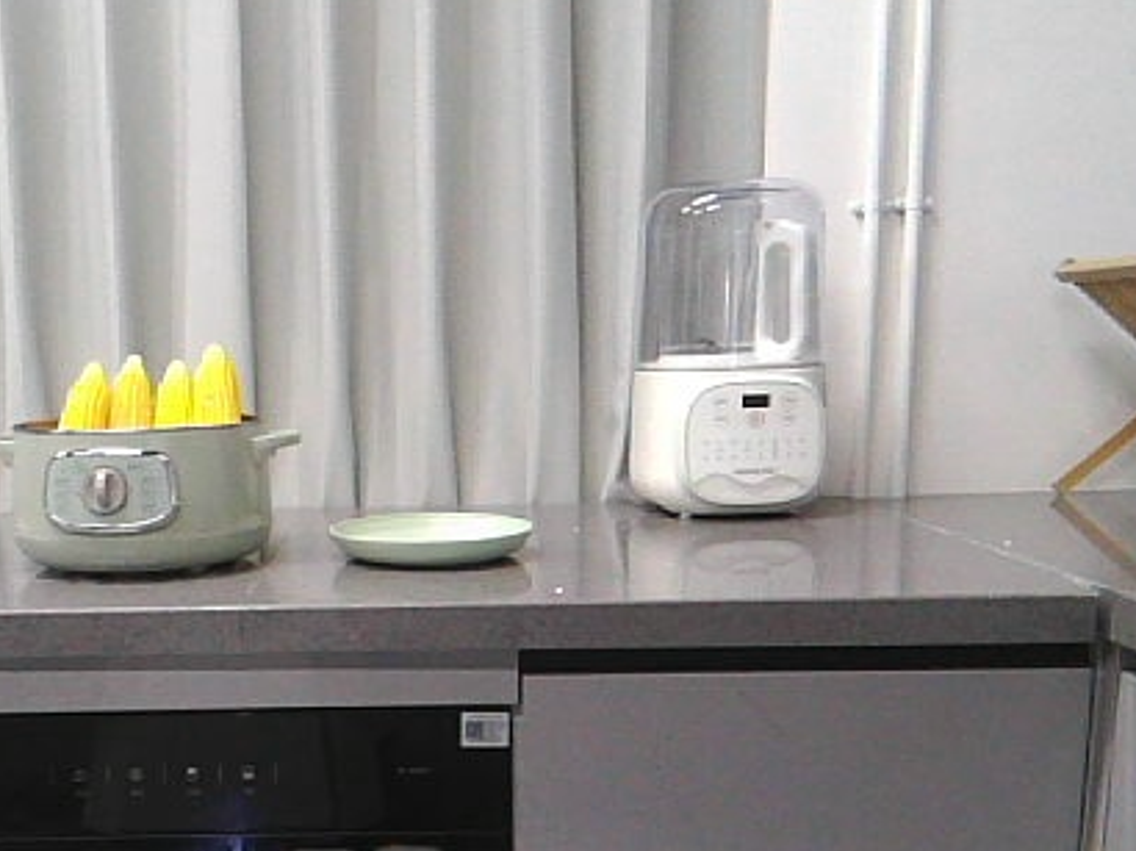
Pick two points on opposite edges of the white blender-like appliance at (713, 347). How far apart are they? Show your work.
Real size ≈ 19.0 cm
Edges: (638, 347), (818, 347)
Apparent size = 818 − 638 = 180 px
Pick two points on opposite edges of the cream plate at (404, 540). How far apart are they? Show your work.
Real size ≈ 17.0 cm
Edges: (336, 540), (522, 540)
Apparent size = 522 − 336 = 186 px
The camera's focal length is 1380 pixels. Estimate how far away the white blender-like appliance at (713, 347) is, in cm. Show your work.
Depth = focal length × real size ÷ apparent size = 1380 × 19.0 ÷ 180 = 145.7 cm
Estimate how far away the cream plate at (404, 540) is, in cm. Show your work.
Depth = focal length × real size ÷ apparent size = 1380 × 17.0 ÷ 186 = 126.1 cm
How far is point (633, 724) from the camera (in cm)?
106.7
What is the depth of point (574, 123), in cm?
161.0
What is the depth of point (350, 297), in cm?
165.9
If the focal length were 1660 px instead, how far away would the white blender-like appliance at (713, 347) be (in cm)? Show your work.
Depth = focal length × real size ÷ apparent size = 1660 × 19.0 ÷ 180 = 175.2 cm
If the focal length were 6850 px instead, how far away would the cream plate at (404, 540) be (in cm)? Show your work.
Depth = focal length × real size ÷ apparent size = 6850 × 17.0 ÷ 186 = 626.1 cm
